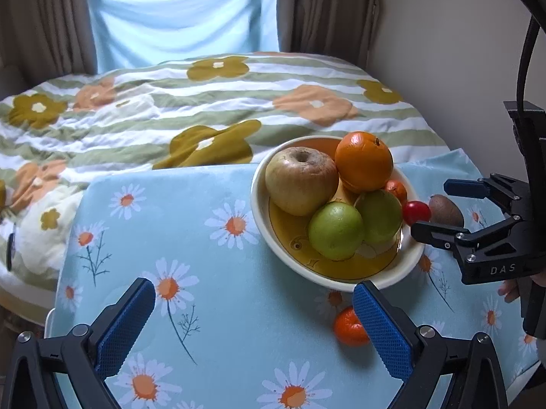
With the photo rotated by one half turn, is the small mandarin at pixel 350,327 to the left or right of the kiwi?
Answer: right
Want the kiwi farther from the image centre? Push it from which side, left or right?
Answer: left
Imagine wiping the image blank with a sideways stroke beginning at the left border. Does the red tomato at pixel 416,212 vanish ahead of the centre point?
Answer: no
